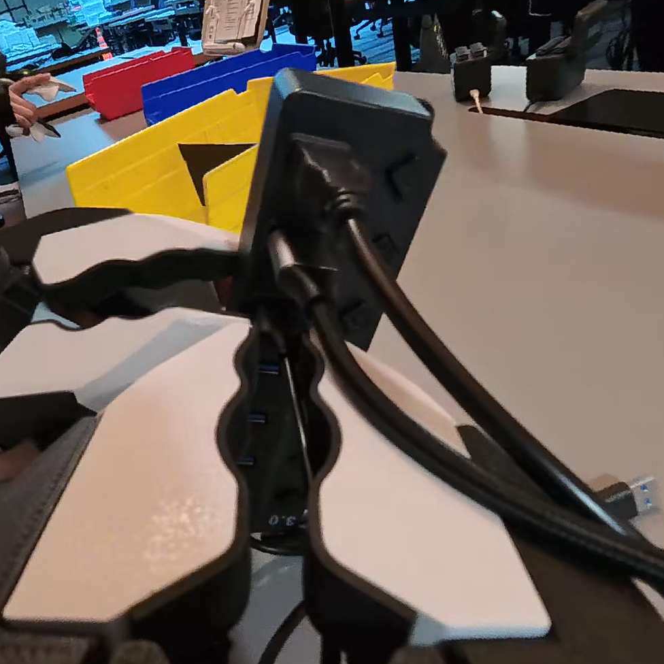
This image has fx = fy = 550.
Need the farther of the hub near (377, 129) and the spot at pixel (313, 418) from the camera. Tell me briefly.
The hub near (377, 129).
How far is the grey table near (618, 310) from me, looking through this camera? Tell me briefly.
353 millimeters, roughly.
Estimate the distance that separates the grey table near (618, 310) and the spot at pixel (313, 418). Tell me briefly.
About 306 millimeters apart.
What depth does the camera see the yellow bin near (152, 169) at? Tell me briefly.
Roughly 596 millimeters.
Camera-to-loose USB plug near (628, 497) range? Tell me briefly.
Somewhere near 237 millimeters.
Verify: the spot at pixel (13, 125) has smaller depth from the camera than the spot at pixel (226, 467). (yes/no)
No
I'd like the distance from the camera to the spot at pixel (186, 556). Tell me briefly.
About 69 millimeters from the camera.
